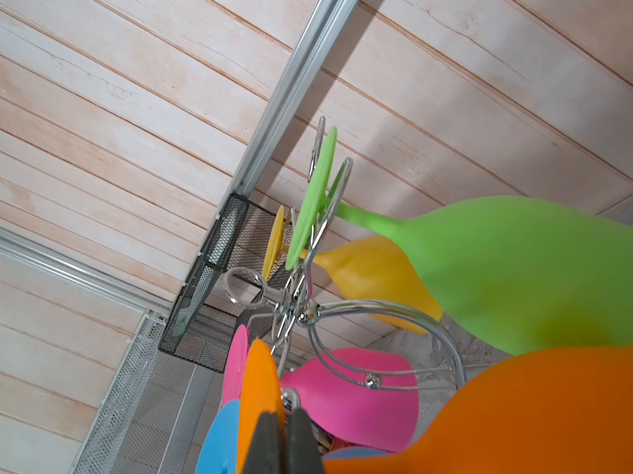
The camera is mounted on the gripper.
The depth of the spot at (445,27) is 36.7 cm.
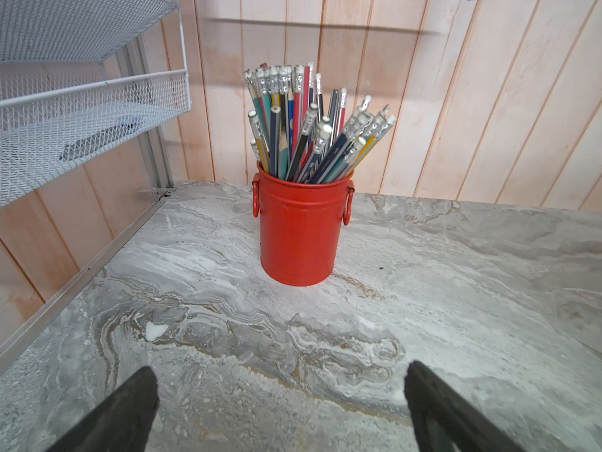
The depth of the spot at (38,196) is 26.7 cm.
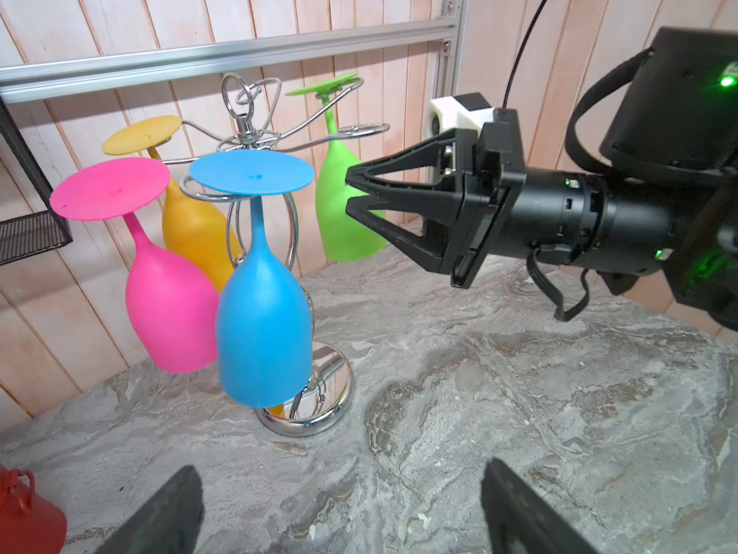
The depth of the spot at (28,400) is 44.0 cm.
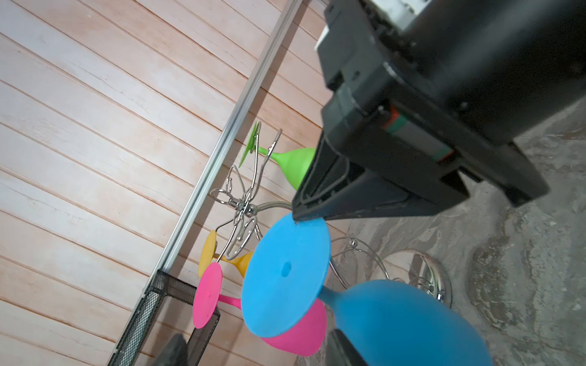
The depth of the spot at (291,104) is 70.3 cm.
